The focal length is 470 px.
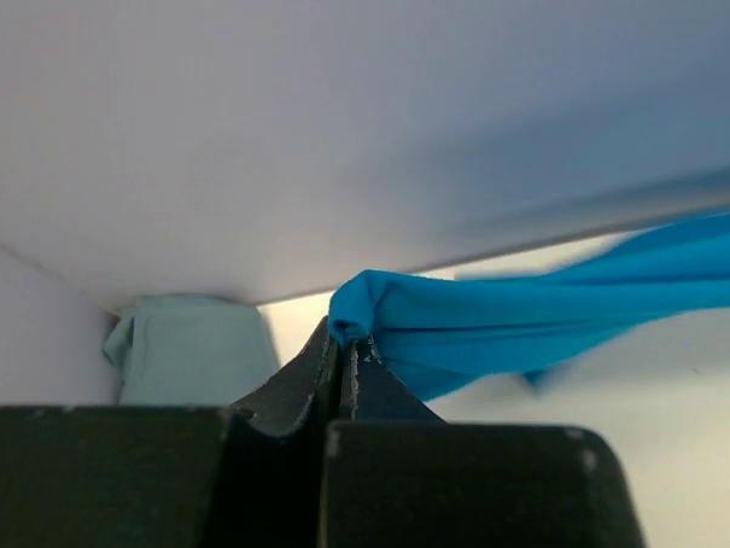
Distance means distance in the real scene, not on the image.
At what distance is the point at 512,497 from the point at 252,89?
22.8 centimetres

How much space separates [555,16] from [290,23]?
12.3 cm

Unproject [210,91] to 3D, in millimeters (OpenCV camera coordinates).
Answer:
(-72, -85, 219)

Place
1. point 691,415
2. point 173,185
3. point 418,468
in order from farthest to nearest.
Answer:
point 691,415 > point 173,185 > point 418,468

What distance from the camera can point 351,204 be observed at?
33.6cm

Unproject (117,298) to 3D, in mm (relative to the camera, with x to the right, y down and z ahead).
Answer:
(-216, 22, 411)

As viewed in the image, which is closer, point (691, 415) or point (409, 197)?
point (409, 197)

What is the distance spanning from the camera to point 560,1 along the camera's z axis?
21.0 cm

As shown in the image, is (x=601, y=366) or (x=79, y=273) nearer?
(x=79, y=273)

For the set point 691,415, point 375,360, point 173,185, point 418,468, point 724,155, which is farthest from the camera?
point 691,415

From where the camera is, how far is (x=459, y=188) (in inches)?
13.57

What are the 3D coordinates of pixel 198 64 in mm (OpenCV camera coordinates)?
(-73, -91, 205)

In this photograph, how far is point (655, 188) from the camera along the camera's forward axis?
407mm

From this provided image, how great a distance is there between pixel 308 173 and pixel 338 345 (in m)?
0.196

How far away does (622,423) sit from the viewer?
0.409m

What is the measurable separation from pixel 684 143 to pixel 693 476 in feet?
0.891

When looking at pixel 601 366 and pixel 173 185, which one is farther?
pixel 601 366

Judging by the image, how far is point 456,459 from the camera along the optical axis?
0.104ft

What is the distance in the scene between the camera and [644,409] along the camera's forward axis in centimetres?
41.1

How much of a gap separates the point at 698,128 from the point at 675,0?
0.468ft

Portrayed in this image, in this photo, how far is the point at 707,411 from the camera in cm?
40.6

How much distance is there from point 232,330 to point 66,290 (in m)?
0.134

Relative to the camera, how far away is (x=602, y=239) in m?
0.478
